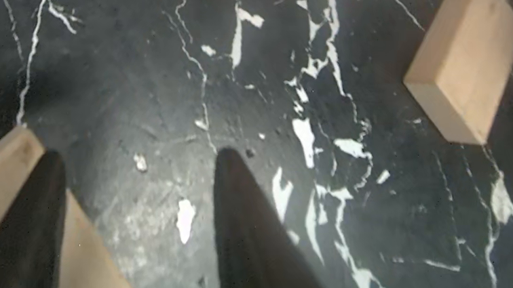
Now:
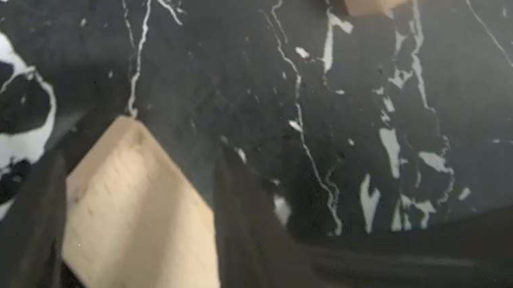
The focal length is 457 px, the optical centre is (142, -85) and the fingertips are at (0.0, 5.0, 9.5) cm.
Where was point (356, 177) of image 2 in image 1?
[267, 172]
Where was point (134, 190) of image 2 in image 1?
[9, 201]
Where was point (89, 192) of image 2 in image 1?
out of view
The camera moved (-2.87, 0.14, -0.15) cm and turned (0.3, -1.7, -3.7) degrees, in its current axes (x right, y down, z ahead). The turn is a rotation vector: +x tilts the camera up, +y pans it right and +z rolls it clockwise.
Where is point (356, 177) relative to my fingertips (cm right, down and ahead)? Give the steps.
Match in image 1: (267, 172)
Lens distortion: small
Corrected for the turn = (267, 172) rotated by (-0.3, 1.7, 3.7) degrees = (265, 185)
Disparity in x = 265 - 356 = -91 px
Pixels from centre = 265 - 142 = 123 px
Depth = (focal length * move right - pixels from centre * move ahead) / disparity = (457 * (-2.87) - 123 * (-0.15)) / (-91) = (-1311.59 - (-18.45)) / (-91) = -1293.14 / (-91) = 14.2 cm
Right of the camera ~ 6.7 cm
Down from the camera ~ 7.7 cm
From the fingertips = (right, down, depth) - fingertips = (6.7, 7.7, 14.2) - (0.0, 5.0, 9.5) = (6.7, 2.7, 4.7) cm
Would the fingertips close on that exact spot? no
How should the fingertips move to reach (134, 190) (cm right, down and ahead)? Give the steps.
Match in image 1: (9, 201)
Lens distortion: small
Corrected for the turn = (9, 201) rotated by (-0.3, 1.7, 3.7) degrees = (5, 193)
Disparity in x = 5 - 134 = -129 px
Pixels from centre = 5 - 142 = -137 px
Depth = (focal length * move right - pixels from centre * move ahead) / disparity = (457 * (-2.87) - (-137) * (-0.15)) / (-129) = (-1311.59 - 20.55) / (-129) = -1332.14 / (-129) = 10.3 cm
Right of the camera ~ -0.2 cm
Down from the camera ~ 5.8 cm
From the fingertips = (right, down, depth) - fingertips = (-0.2, 5.8, 10.3) - (0.0, 5.0, 9.5) = (-0.2, 0.8, 0.8) cm
Would the fingertips close on that exact spot? maybe
